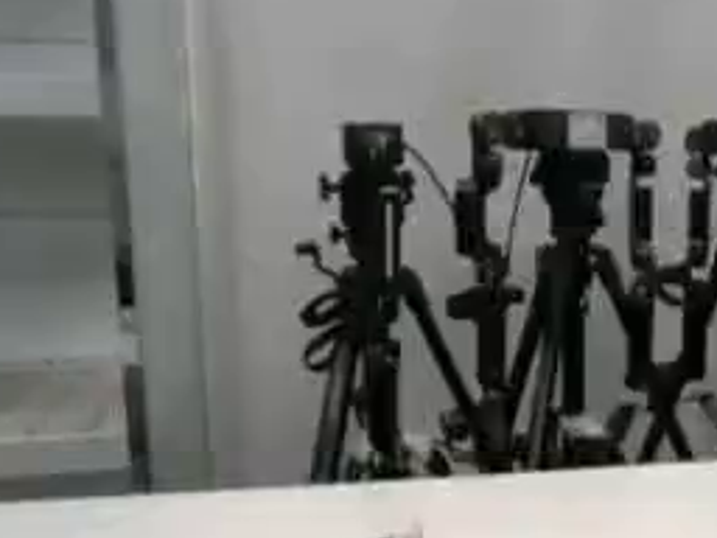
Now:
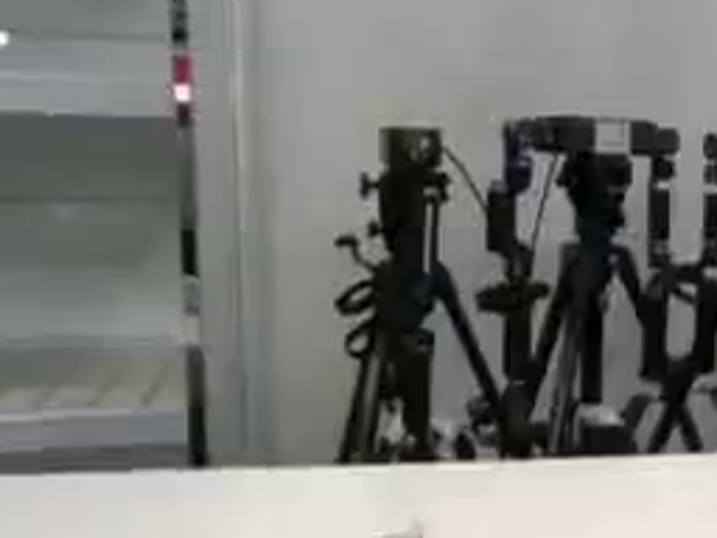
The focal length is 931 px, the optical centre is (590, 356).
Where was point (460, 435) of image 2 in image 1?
[433, 452]
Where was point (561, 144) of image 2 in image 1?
[533, 139]
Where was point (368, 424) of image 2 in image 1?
[333, 442]
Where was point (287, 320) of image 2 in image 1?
[255, 337]
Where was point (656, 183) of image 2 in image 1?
[637, 180]
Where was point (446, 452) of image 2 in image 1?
[419, 469]
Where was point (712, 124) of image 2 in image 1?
[695, 118]
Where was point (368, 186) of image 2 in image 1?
[328, 188]
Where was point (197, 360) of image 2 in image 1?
[135, 379]
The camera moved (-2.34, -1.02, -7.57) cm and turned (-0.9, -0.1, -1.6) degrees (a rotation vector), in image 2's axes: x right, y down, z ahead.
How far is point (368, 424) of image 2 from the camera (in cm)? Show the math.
Same point in image 1: (333, 442)
Lens distortion: small
With the camera's turn undone = (333, 442) rotated by (0.9, 0.1, 1.6) degrees = (333, 420)
Parallax in x = 333 − 368 = -35 px
Pixels from centre = 333 − 590 = -257 px
Depth = (focal length × move right − pixels from centre × move ahead) / parallax = (931 × (-2.34) − (-257) × (-7.57)) / (-35) = (-2178.54 − 1945.49) / (-35) = -4124.03 / (-35) = 117.8 cm
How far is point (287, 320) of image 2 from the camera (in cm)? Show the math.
Same point in image 1: (255, 337)
Lens distortion: small
With the camera's turn undone = (255, 337) rotated by (0.9, 0.1, 1.6) degrees = (258, 313)
Parallax in x = 258 − 287 = -29 px
Pixels from centre = 258 − 590 = -332 px
Depth = (focal length × move right − pixels from centre × move ahead) / parallax = (931 × (-2.34) − (-332) × (-7.57)) / (-29) = (-2178.54 − 2513.24) / (-29) = -4691.78 / (-29) = 161.8 cm
